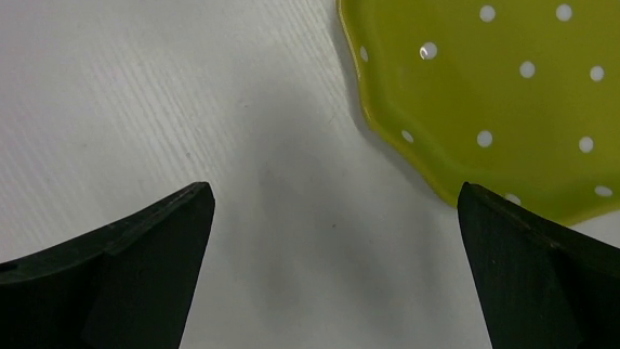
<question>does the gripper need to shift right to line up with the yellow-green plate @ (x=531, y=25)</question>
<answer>Yes.</answer>
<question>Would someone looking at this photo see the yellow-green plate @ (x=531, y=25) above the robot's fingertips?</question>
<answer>Yes.</answer>
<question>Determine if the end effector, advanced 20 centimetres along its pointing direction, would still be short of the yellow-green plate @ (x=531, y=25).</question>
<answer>No.</answer>
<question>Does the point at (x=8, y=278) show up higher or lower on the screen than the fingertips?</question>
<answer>Lower.</answer>
